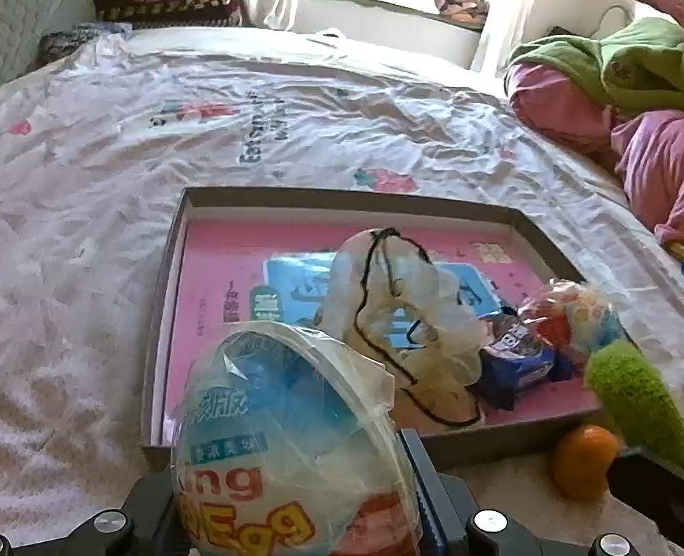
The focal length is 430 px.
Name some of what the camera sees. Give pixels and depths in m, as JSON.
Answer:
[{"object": "blue snack packet", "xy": [518, 364], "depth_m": 0.217}, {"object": "pale drawstring bag", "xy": [402, 307], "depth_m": 0.214}, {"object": "wrapped toy egg", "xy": [291, 476], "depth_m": 0.066}, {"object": "orange", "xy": [584, 463], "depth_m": 0.178}, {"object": "shallow pink-floored box", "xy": [522, 227], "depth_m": 0.384}]

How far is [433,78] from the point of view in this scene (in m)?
1.14

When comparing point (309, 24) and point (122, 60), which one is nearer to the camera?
point (122, 60)

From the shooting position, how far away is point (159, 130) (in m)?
0.45

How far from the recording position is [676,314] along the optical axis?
14.88 inches

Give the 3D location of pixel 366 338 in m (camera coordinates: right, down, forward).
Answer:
(0.011, 0.027, 0.190)

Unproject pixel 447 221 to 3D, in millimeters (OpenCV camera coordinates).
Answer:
(95, -52, 381)

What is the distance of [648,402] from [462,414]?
106 millimetres

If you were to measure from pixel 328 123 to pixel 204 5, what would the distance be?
141.1 centimetres

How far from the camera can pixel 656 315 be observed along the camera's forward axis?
1.212 ft

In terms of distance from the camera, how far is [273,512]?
6.3 cm

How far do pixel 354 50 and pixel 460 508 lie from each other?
145.5 cm

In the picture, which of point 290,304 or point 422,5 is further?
point 422,5

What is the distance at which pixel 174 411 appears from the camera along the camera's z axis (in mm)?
188

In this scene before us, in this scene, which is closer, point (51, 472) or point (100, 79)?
point (51, 472)

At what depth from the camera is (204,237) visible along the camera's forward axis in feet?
1.02

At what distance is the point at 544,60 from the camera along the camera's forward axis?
88.8cm

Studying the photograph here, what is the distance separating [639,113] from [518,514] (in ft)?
2.92
